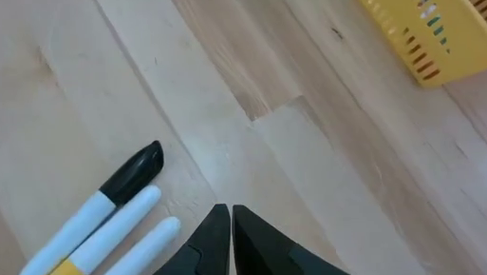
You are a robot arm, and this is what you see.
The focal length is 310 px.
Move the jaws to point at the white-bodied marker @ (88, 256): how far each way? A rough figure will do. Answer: Left: 6cm, then down: 3cm.
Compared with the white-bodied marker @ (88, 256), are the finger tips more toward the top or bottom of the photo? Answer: Top.
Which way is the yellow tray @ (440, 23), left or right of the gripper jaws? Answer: Right.
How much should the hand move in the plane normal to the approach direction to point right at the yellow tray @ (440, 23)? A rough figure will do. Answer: Right: 14cm, then up: 7cm.
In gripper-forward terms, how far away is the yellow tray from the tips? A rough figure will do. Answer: 11cm.
